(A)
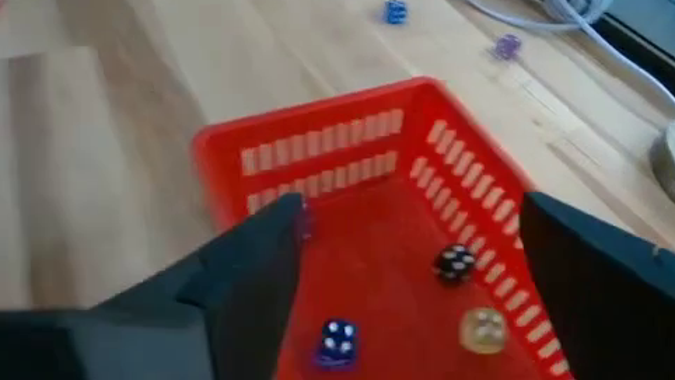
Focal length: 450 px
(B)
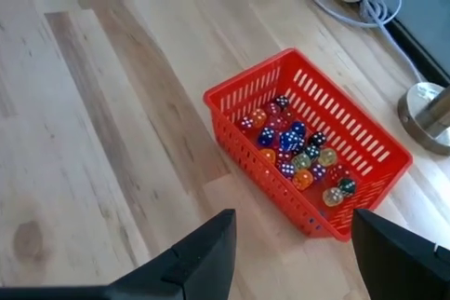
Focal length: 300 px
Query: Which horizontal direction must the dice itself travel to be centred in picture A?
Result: Left.
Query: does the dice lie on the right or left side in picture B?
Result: Right.
